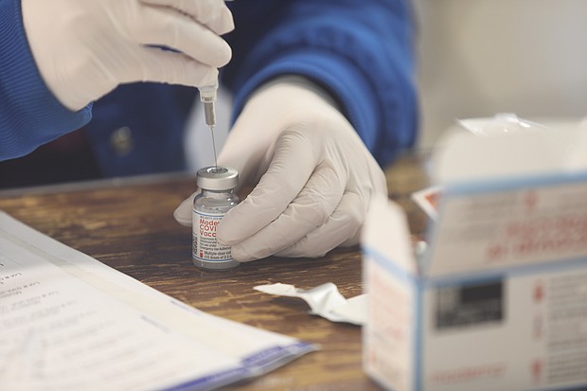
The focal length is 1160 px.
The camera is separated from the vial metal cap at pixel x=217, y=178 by 542 mm.
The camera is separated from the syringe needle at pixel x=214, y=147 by 605 mm.
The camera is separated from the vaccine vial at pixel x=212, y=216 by 546 mm.
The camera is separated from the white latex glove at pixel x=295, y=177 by 560 mm.
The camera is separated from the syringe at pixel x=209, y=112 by 579 mm.
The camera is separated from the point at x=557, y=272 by 428 mm.
